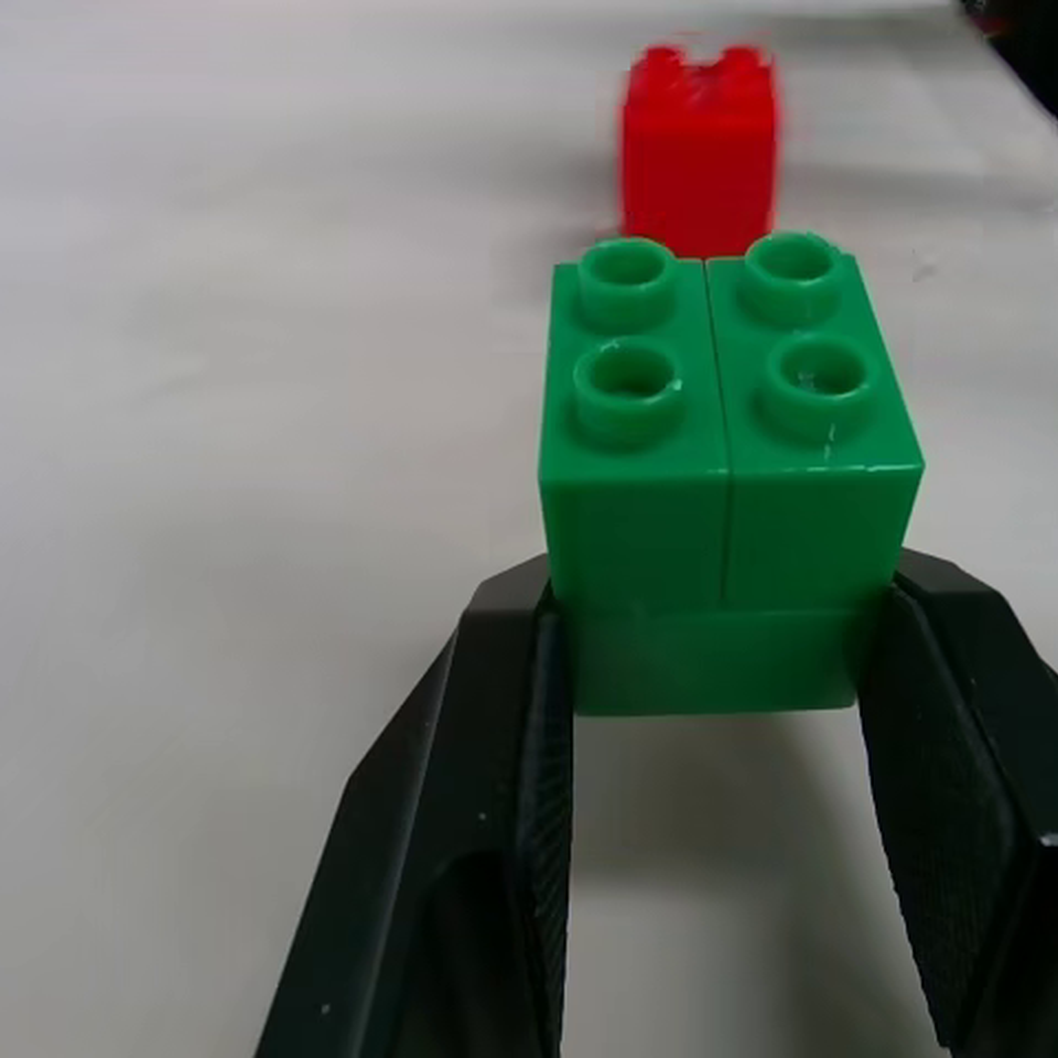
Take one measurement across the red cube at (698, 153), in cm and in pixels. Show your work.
Physical span ≈ 2.9 cm
Edge pixels: (620, 153), (779, 153)
Apparent span = 779 - 620 = 159 px
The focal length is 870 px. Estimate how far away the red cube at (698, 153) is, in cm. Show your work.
Distance = focal length · physical span / apparent span = 870 · 2.9 / 159 = 15.9 cm
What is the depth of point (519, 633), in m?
0.079
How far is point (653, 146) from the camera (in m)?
0.159
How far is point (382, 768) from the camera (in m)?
0.069
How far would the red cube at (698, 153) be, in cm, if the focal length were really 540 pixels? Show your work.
Distance = focal length · physical span / apparent span = 540 · 2.9 / 159 = 9.8 cm
